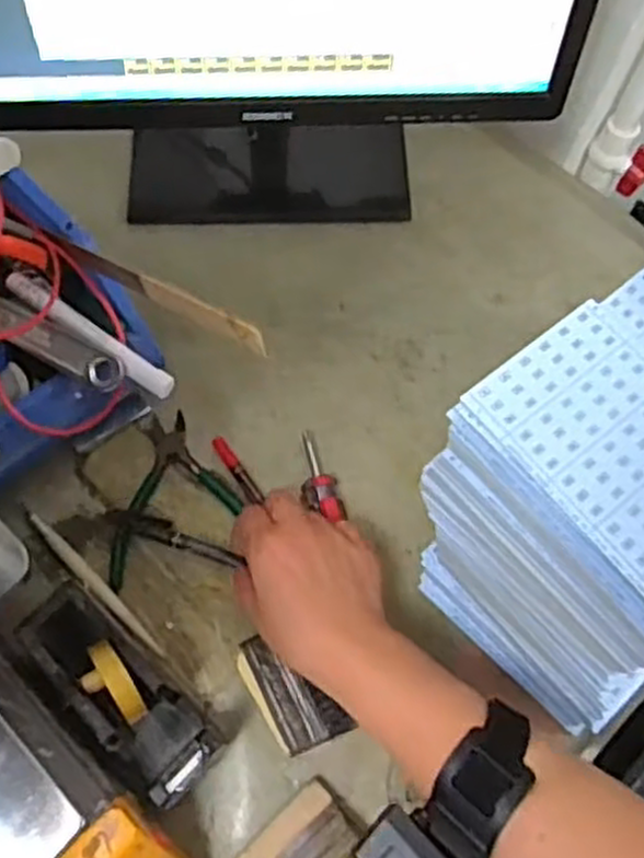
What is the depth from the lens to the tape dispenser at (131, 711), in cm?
49.0
